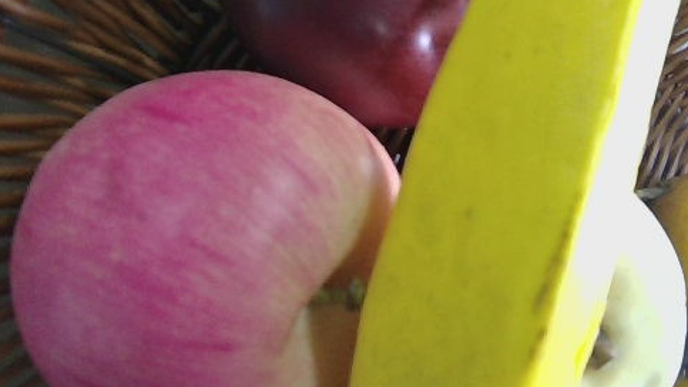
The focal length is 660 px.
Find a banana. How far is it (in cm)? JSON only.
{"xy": [494, 272], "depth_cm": 8.6}
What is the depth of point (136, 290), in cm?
10.6
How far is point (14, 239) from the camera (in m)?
0.120
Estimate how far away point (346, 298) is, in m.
0.128
